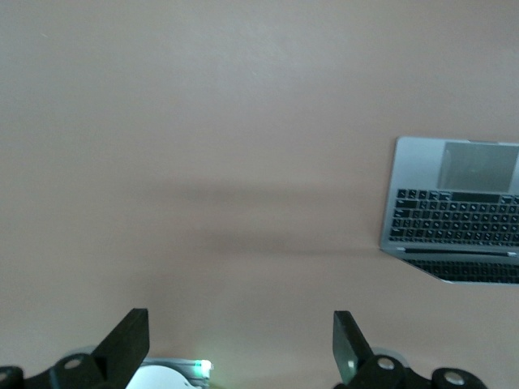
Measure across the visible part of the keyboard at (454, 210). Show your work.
Physical size ≈ 10.0 cm
Endpoints: (453, 243), (455, 191)
Size in pixels = √((455 - 453)² + (243 - 191)²) = 52 px
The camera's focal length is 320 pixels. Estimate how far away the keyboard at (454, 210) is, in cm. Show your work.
Distance = focal length × physical size / size in pixels = 320 × 10.0 / 52 = 61.5 cm
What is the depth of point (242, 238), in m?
0.579
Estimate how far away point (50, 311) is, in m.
0.608
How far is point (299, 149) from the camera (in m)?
0.539
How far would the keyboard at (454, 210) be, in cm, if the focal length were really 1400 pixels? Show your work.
Distance = focal length × physical size / size in pixels = 1400 × 10.0 / 52 = 269.2 cm
